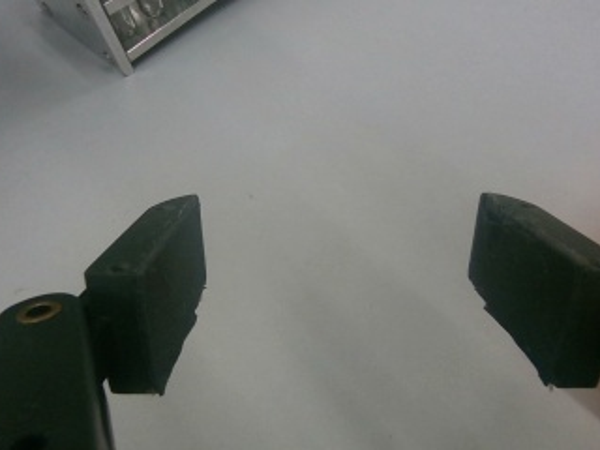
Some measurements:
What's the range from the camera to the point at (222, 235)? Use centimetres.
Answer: 19.4 centimetres.
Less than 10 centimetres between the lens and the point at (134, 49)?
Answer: Nope.
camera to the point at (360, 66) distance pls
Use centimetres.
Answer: 24.4 centimetres.
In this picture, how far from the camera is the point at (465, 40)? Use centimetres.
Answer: 25.0 centimetres.
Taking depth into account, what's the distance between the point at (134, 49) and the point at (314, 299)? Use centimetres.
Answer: 18.4 centimetres.
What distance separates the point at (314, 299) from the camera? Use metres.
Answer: 0.176 metres.
